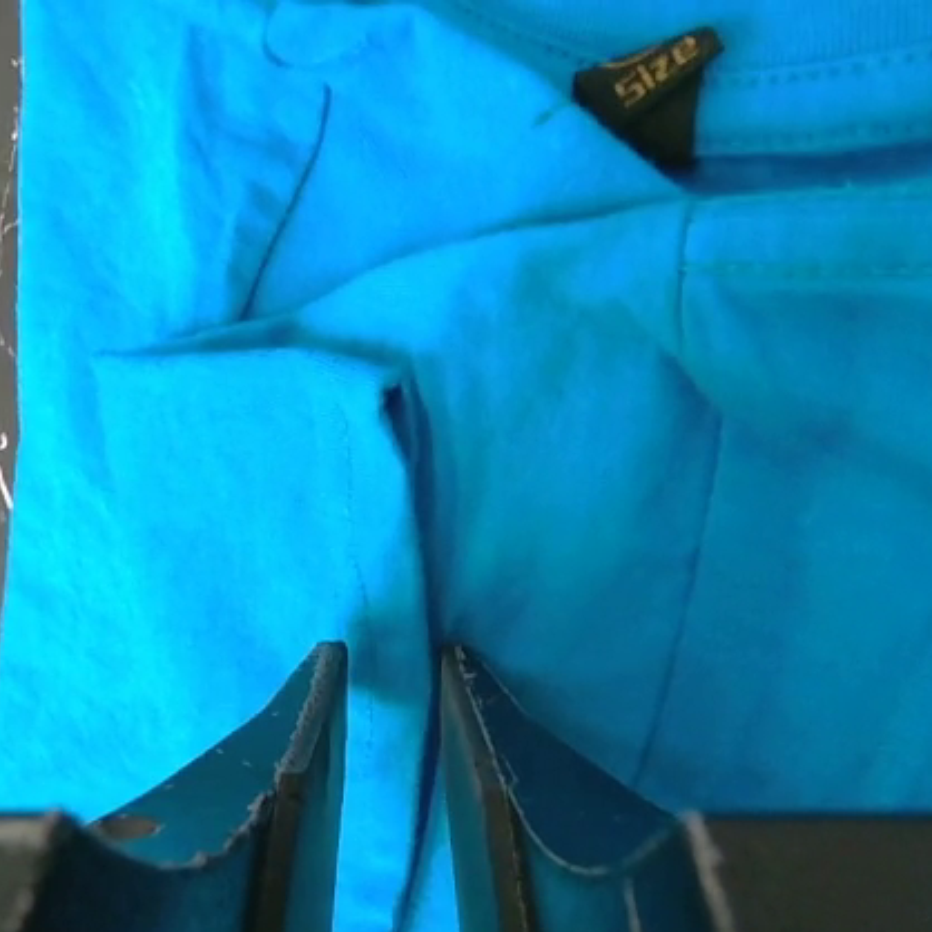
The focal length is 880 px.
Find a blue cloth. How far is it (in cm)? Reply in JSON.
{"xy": [794, 447], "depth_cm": 11.4}
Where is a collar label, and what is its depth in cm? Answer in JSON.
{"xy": [649, 76], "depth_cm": 11.2}
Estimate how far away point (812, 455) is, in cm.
11.3
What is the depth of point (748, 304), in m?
0.11
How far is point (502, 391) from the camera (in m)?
0.13
